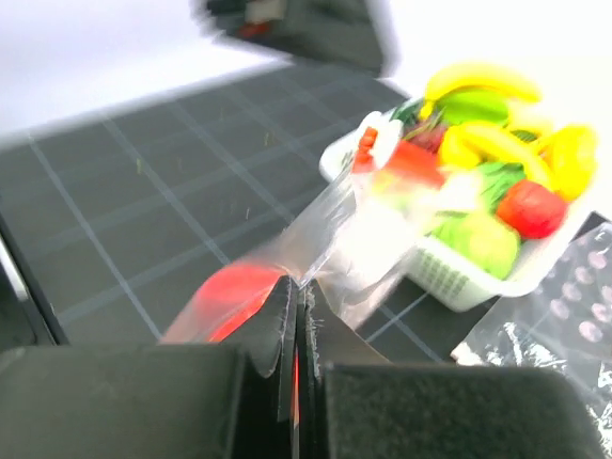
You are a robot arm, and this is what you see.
how much further is the spot at pixel 347,120 than the spot at pixel 226,152 from the cam
A rough figure will do. Spell it out.
Ten centimetres
Which one is more in the foreground, the spot at pixel 100,309 or the spot at pixel 513,175?
The spot at pixel 100,309
Tell me how far it is between the spot at pixel 98,242 and the spot at pixel 513,175. A rough figure will do. Spell it out.
Fifty-one centimetres
nearer the camera? the spot at pixel 194,120 or the spot at pixel 537,226
The spot at pixel 537,226
How far off is the spot at pixel 537,226 from the spot at pixel 194,120? A rough figure will do. Spell it out.
Fifty-two centimetres
Depth reading at the spot at pixel 98,242? A rough figure will do. Spell it out.
Forty-nine centimetres
